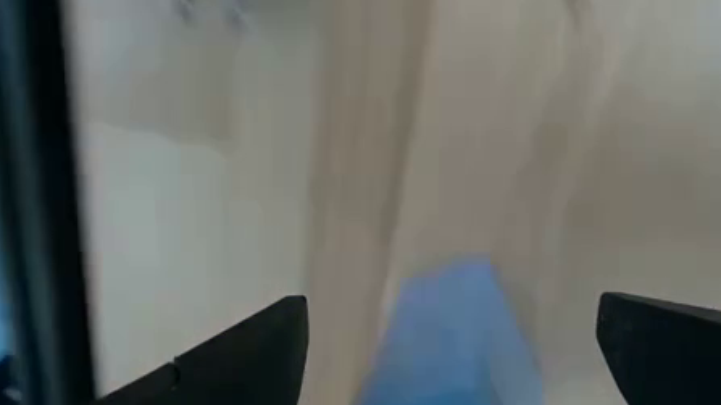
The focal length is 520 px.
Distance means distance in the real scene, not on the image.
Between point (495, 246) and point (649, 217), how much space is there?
0.04 metres

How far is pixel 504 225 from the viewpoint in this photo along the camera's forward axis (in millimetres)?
132

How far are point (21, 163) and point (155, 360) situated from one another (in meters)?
0.07

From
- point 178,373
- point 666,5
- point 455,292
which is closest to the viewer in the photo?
point 178,373

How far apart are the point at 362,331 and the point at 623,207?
0.262 feet

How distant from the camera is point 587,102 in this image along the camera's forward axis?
0.386 feet

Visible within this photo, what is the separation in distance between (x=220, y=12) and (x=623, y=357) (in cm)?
12.0

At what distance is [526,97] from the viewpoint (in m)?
0.12

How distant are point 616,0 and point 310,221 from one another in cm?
9.2

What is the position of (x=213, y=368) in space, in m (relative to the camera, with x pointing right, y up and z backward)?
(-0.020, -0.023, -0.073)

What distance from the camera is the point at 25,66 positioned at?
0.490ft

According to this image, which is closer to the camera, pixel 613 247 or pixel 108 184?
pixel 613 247

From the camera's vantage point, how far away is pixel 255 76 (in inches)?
5.41

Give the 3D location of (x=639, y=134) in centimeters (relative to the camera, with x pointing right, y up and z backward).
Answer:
(6.5, 1.6, -11.7)

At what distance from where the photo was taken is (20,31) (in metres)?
0.15

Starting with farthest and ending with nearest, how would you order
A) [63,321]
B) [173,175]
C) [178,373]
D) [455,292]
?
[63,321] > [173,175] > [455,292] > [178,373]

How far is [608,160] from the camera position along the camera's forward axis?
0.12 metres

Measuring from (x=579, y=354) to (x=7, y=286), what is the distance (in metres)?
0.18

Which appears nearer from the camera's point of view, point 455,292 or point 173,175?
point 455,292

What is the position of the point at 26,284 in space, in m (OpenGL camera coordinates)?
(-0.105, -0.026, -0.174)

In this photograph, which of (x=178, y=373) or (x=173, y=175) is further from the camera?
(x=173, y=175)

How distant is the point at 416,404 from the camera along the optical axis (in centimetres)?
8.8

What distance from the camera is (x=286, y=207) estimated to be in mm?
147
